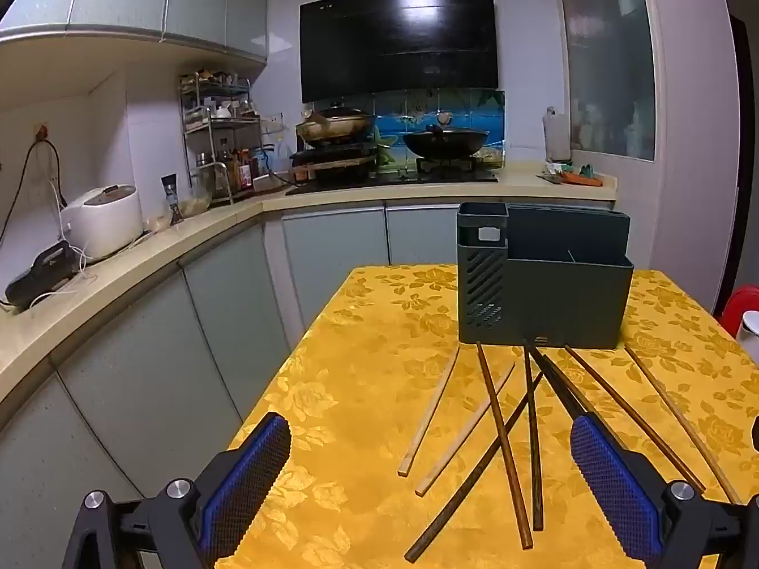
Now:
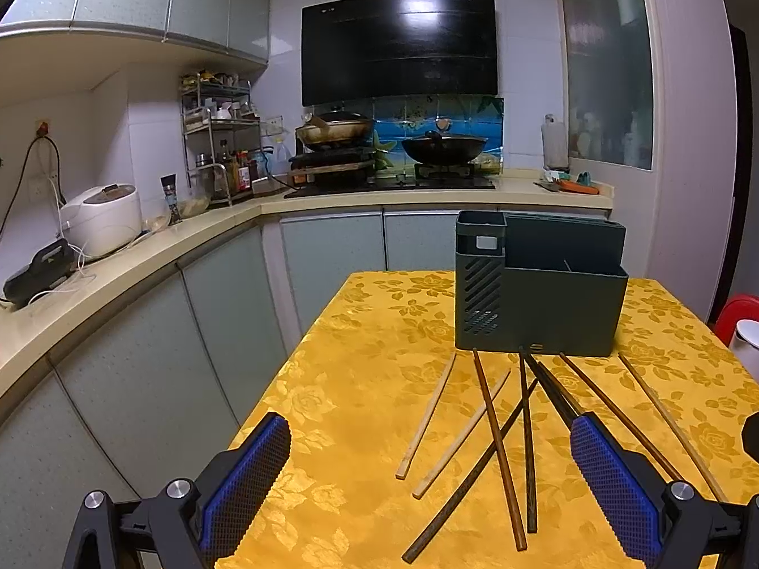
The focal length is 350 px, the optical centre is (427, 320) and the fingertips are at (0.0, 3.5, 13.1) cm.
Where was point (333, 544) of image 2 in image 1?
[333, 543]
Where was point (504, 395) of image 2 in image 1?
[509, 389]
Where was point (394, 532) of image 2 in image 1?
[396, 529]
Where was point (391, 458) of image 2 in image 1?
[393, 454]
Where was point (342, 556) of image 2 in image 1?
[343, 554]
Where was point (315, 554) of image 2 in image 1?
[316, 552]
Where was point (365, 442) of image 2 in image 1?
[366, 438]
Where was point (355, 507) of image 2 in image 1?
[356, 504]
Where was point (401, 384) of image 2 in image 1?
[403, 379]
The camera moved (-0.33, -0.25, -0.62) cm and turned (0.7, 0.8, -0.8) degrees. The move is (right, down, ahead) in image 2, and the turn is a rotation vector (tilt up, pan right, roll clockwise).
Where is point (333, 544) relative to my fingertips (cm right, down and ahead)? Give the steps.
Match in image 1: (333, 543)
Lens distortion: too large to triangulate
Estimated depth ≈ 21.3 cm
Right of the camera ≈ -7.0 cm
Down from the camera ≈ 16.6 cm
Offset = (right, down, depth) - fingertips = (-7.0, 16.6, 21.3) - (0.0, 3.5, 13.1) = (-7.0, 13.1, 8.2) cm
Between the fingers? no
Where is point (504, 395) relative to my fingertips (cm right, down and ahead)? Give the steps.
Match in image 1: (509, 389)
Lens distortion: small
Corrected for the turn = (509, 389) rotated by (-0.7, -0.8, 0.8) degrees = (503, 394)
Shift in x = 503 - 504 = -1 px, too small to triangulate
Estimated depth ≈ 36.2 cm
Right of the camera ≈ 8.2 cm
Down from the camera ≈ 8.0 cm
Offset = (right, down, depth) - fingertips = (8.2, 8.0, 36.2) - (0.0, 3.5, 13.1) = (8.2, 4.5, 23.1) cm
Between the fingers? no
